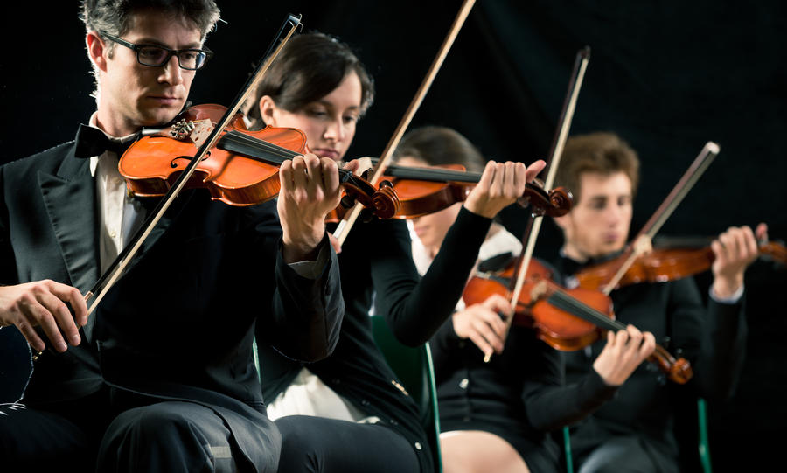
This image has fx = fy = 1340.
Estimate how far from the lens the black bow tie is.
1: 3.05 m
2: 4.40 m
3: 6.36 m
4: 2.11 m
Answer: 4
What's the z-distance of the violin bow at 552,172 from the camera?
1: 1.05 m
2: 4.69 m
3: 1.73 m
4: 2.85 m
Answer: 4
Which is farther away in this picture, point 147,271 or point 583,219?
1: point 583,219
2: point 147,271
Answer: 1
Work out how far the black-framed eyeglasses at 164,54 is from the violin bow at 552,172.
1: 1.03 m
2: 0.74 m
Answer: 1
How far from the black bow tie at 98,142 is point 583,219?
1: 0.51 m
2: 0.95 m
3: 1.77 m
4: 0.28 m
Answer: 3
Can you measure point 147,271 to point 420,28?
1: 0.67 m
2: 1.41 m
Answer: 2
which is nearer, the black-framed eyeglasses or point 420,28
1: the black-framed eyeglasses
2: point 420,28
Answer: 1
